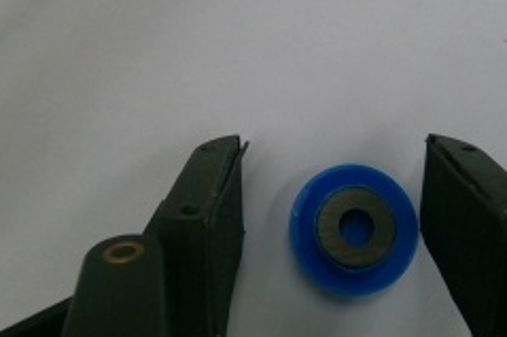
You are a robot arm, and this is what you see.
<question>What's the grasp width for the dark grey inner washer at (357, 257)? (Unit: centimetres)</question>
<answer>1.8 centimetres</answer>
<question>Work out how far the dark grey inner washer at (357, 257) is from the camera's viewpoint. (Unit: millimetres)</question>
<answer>105 millimetres</answer>
